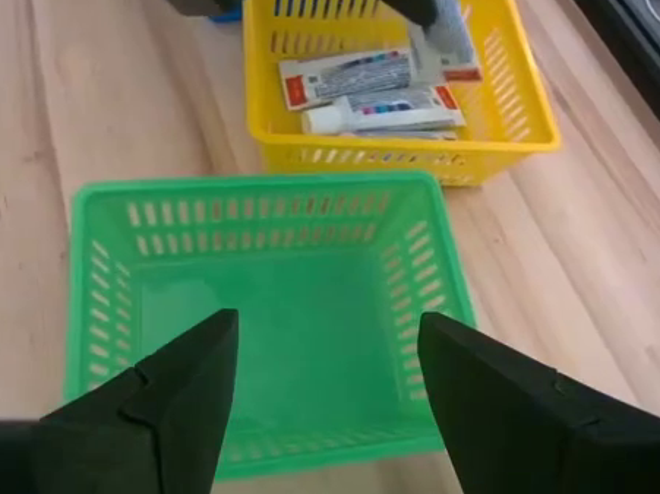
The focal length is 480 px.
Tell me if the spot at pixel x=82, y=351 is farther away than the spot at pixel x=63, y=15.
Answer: No.
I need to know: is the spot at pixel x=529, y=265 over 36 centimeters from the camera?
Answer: No.
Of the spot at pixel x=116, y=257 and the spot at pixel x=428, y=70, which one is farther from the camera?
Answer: spot at pixel x=428, y=70
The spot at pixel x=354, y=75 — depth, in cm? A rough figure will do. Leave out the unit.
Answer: 28
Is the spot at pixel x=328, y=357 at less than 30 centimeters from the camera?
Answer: Yes.
